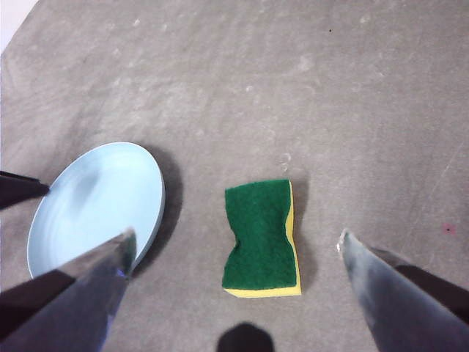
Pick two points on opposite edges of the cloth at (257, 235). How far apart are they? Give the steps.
True span ≈ 10.4 cm
Opposite edges: (253, 182), (262, 297)
Apparent span = sqrt((262 - 253)^2 + (297 - 182)^2) = 115 px
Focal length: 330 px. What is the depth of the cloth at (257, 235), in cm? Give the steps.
Distance from the camera = focal length * true span / apparent span = 330 * 10.4 / 115 = 29.8 cm
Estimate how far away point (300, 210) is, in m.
0.327
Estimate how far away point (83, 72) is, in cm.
61.1
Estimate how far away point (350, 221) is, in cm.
30.2
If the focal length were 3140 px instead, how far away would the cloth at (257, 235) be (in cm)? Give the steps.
Distance from the camera = focal length * true span / apparent span = 3140 * 10.4 / 115 = 284.0 cm
